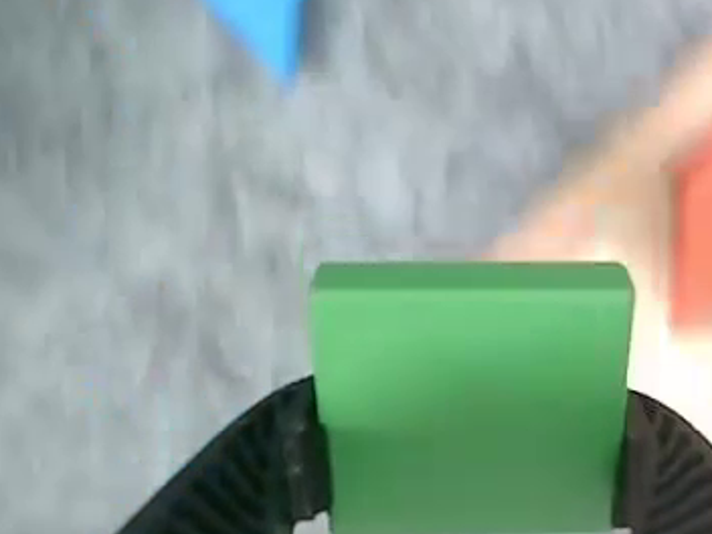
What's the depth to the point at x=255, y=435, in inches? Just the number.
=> 4.5
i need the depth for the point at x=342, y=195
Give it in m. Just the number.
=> 0.188
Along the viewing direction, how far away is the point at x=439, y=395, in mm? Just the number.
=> 113
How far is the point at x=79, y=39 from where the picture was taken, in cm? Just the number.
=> 18.0
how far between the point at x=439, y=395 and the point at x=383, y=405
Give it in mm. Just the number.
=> 7
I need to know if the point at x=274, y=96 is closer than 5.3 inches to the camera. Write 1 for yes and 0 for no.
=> 0
